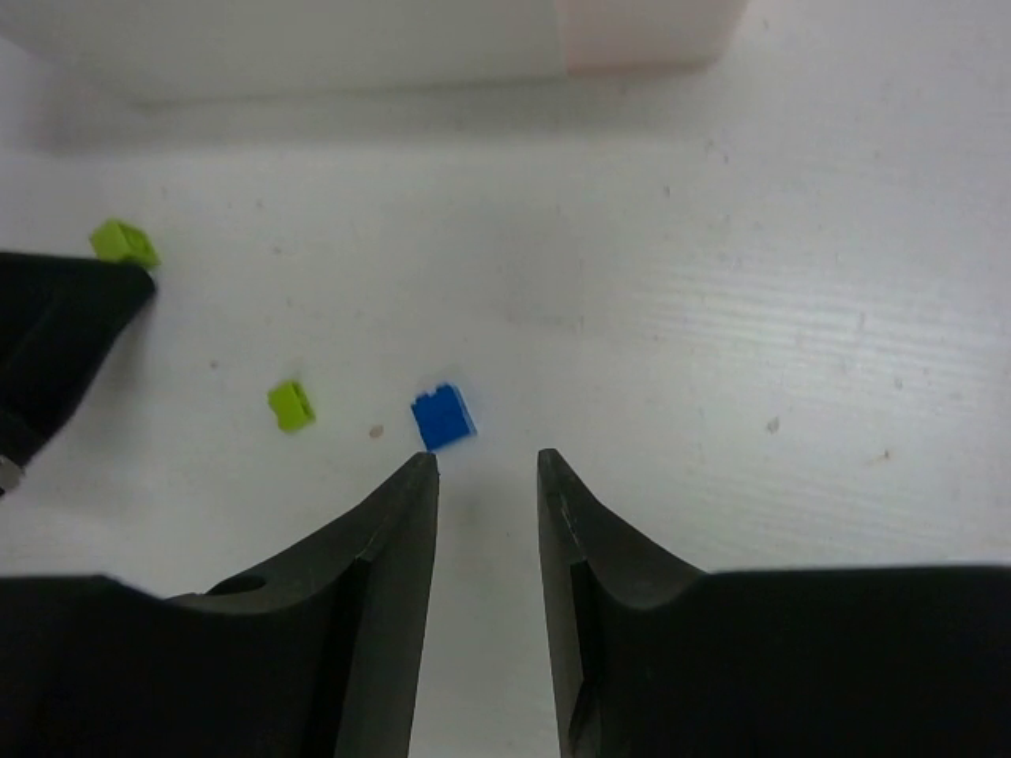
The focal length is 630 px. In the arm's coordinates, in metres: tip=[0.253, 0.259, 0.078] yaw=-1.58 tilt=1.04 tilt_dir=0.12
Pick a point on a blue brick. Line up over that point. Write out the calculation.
Blue brick: at (439, 414)
Going straight down, the gripper lands at: (531, 467)
Gap right in the picture ~ -0.029 m
Gap up in the picture ~ 0.018 m
Picture right, in the arm's axes = (cos(yaw), sin(yaw)) = (cos(-1.58), sin(-1.58)) = (-0.009, -1.000)
Picture up, in the arm's axes = (-sin(yaw), cos(yaw)) = (1.000, -0.009)
Move = gap right * picture right + gap up * picture up = -0.029 * (-0.009, -1.000) + 0.018 * (1.000, -0.009) = (0.018, 0.029) m
Goal = tip + move = (0.253, 0.259) + (0.018, 0.029) = (0.271, 0.288) m
Length of the move = sqrt(0.018**2 + 0.029**2) = 0.034 m
Lined up to begin with (within 0.02 m)? 0.034 >= 0.02, so no
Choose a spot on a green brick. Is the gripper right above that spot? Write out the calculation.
Green brick: at (120, 243)
Going straight down, the gripper lands at: (531, 467)
Gap right in the picture ~ -0.151 m
Gap up in the picture ~ 0.085 m
Picture right, in the arm's axes = (cos(yaw), sin(yaw)) = (cos(-1.58), sin(-1.58)) = (-0.009, -1.000)
Picture up, in the arm's axes = (-sin(yaw), cos(yaw)) = (1.000, -0.009)
Move = gap right * picture right + gap up * picture up = -0.151 * (-0.009, -1.000) + 0.085 * (1.000, -0.009) = (0.086, 0.150) m
Goal = tip + move = (0.253, 0.259) + (0.086, 0.150) = (0.339, 0.409) m
Length of the move = sqrt(0.086**2 + 0.150**2) = 0.173 m
Lined up (within 0.02 m)? 0.173 >= 0.02, so no
